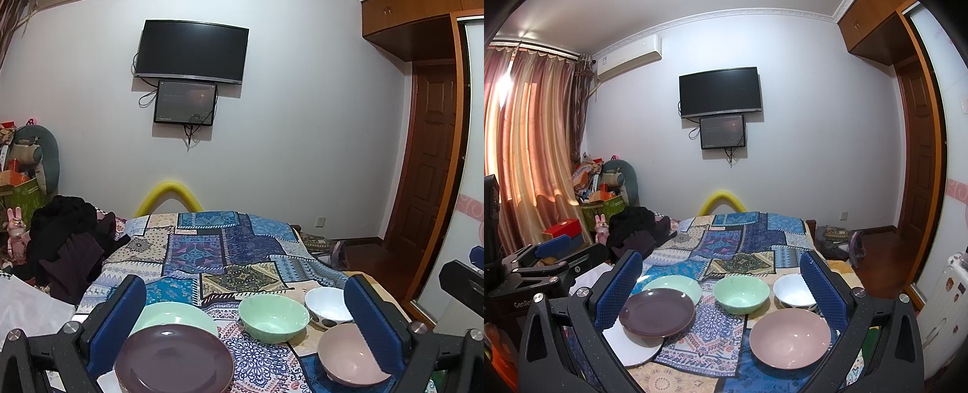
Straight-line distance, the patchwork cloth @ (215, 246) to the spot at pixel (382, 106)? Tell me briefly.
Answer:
Close to 198.3 centimetres.
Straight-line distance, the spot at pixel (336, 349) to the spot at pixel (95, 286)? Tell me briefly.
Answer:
Close to 61.3 centimetres.
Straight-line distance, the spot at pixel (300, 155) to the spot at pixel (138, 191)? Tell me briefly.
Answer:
Close to 121.9 centimetres.
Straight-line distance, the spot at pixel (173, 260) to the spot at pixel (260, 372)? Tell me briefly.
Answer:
Close to 47.5 centimetres.
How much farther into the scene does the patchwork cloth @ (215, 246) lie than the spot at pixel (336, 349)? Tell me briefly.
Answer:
by 49.8 centimetres
